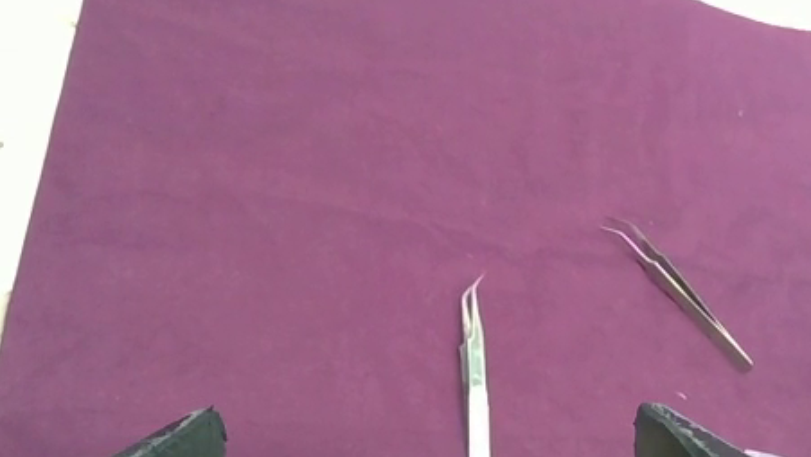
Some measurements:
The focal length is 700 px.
Input: If a printed copy of the photo were rotated by 180 degrees twice, where would the thin pointed metal instrument @ (x=662, y=272) be, left or right?
Output: right
Input: Would the horizontal pixel coordinate of the centre be larger than that of the thin pointed metal instrument @ (x=662, y=272)?
Output: no
